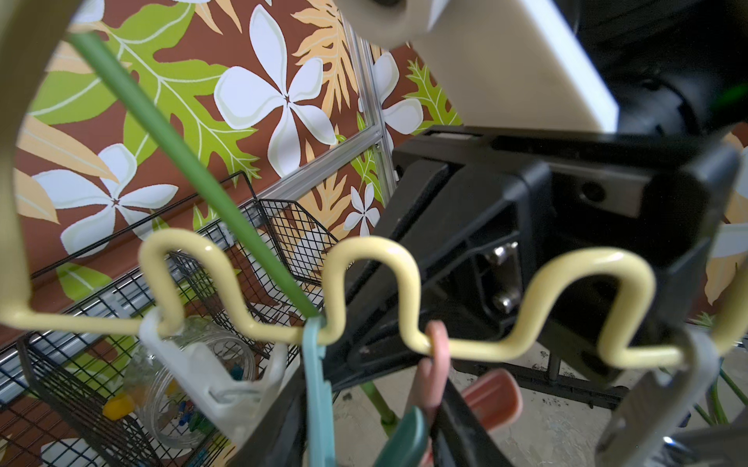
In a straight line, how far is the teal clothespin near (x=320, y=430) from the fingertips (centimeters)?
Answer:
about 2.7 centimeters
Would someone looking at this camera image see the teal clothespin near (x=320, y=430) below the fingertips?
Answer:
yes
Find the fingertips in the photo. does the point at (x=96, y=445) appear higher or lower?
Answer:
lower
